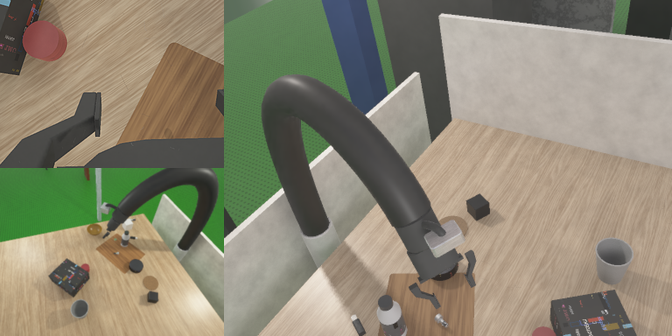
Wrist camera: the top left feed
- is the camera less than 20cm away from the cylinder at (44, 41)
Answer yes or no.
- No.
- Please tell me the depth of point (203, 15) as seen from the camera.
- About 33.2cm.
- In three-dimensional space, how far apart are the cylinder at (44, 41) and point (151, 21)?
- About 14.3cm.
